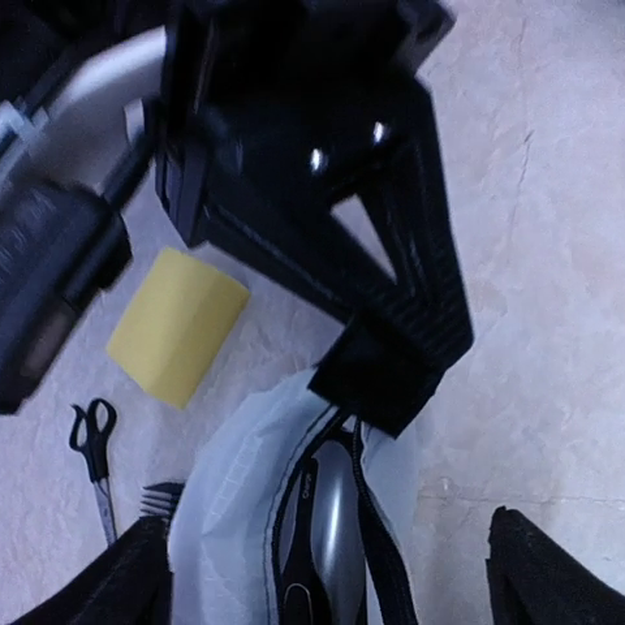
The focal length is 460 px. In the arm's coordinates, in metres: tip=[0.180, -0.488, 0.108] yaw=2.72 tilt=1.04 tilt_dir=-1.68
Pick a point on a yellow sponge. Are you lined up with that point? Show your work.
Yellow sponge: pixel (181, 315)
Going straight down, the gripper lands at: (442, 537)
Gap right in the picture ~ -0.128 m
Gap up in the picture ~ 0.124 m
Picture right, in the arm's axes = (cos(yaw), sin(yaw)) = (cos(2.72), sin(2.72)) = (-0.912, 0.409)
Picture up, in the arm's axes = (-sin(yaw), cos(yaw)) = (-0.409, -0.912)
Move = gap right * picture right + gap up * picture up = -0.128 * (-0.912, 0.409) + 0.124 * (-0.409, -0.912) = (0.066, -0.165) m
Target = tip + move = (0.180, -0.488) + (0.066, -0.165) = (0.246, -0.653) m
Distance to move = sqrt(0.066**2 + (-0.165)**2) = 0.178 m
Lined up (within 0.02 m)? 0.178 >= 0.02, so no
